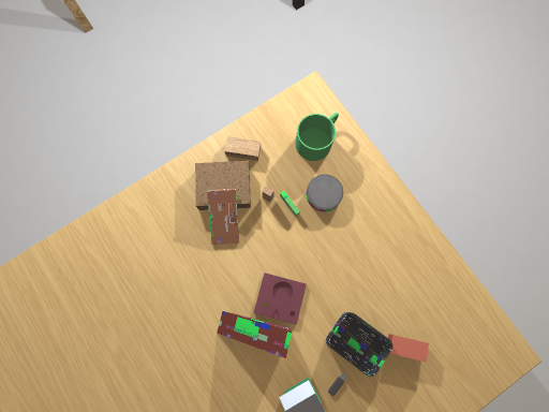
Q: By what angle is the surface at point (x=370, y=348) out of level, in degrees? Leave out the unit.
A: 0
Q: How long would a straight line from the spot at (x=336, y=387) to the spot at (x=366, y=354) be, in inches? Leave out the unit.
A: 3.8
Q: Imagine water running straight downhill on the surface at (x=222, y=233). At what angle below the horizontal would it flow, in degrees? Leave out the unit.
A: 28
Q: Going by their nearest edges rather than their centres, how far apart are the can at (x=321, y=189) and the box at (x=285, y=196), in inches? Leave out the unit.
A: 1.3
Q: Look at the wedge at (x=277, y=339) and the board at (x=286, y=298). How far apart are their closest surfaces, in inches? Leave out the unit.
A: 0.4
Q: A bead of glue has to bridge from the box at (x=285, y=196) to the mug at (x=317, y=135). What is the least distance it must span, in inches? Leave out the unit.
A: 4.0
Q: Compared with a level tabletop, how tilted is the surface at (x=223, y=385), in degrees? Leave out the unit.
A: 0
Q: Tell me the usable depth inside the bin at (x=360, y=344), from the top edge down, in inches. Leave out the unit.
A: 2.0
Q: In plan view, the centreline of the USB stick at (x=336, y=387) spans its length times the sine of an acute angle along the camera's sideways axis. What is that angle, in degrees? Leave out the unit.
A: 39
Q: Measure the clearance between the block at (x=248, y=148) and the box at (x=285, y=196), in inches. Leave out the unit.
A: 4.0
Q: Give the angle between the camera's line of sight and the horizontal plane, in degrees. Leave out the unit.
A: 77
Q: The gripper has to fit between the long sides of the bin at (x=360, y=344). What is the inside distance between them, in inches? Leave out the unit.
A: 3.3
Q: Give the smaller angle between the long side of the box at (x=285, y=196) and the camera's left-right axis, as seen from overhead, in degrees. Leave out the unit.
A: 53
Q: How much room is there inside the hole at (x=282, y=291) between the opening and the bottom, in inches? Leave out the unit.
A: 0.3
